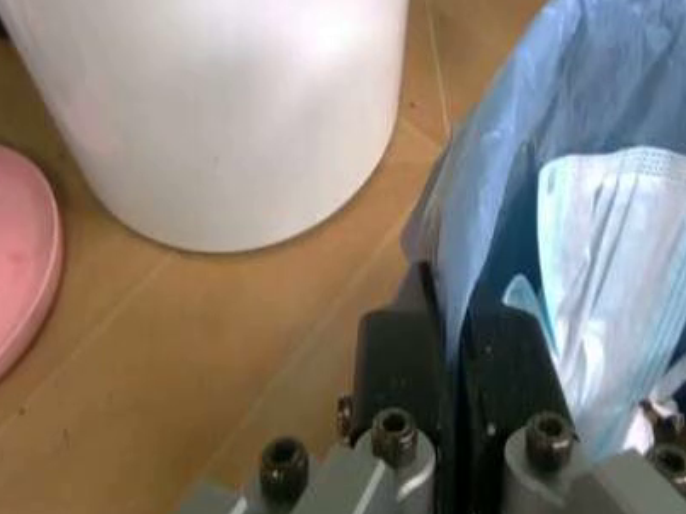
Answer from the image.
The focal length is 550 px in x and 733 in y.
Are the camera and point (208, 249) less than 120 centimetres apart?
yep
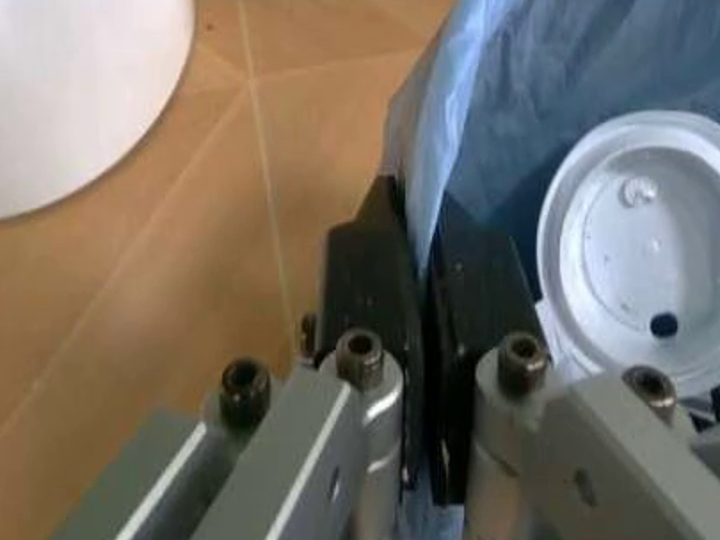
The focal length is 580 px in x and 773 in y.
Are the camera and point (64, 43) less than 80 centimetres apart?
yep
